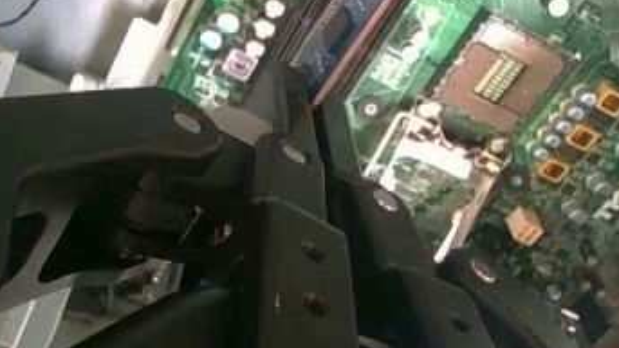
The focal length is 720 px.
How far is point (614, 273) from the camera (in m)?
0.34
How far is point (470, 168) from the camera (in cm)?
30.4
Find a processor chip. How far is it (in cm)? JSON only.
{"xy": [502, 74], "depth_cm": 28.7}
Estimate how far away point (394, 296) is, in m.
0.10
